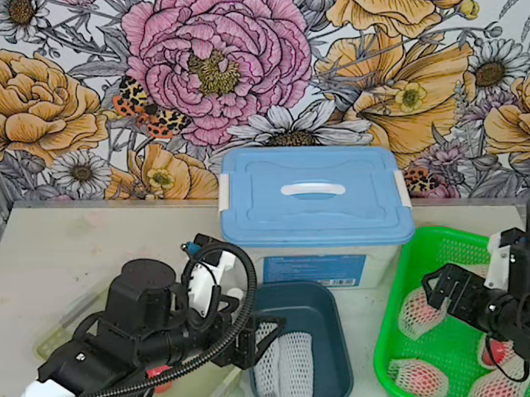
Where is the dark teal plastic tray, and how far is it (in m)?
(311, 309), 1.046 m
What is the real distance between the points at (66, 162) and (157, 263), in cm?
69.1
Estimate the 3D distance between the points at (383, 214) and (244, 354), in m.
0.44
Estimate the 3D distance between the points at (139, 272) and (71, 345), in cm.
10.0
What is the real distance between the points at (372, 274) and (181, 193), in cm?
47.1
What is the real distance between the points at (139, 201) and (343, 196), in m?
0.49
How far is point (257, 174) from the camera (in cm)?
103.9
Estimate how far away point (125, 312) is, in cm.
56.7
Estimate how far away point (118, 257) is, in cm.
115.3
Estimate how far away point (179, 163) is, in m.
1.21
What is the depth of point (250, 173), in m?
1.04
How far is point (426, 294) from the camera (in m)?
0.81
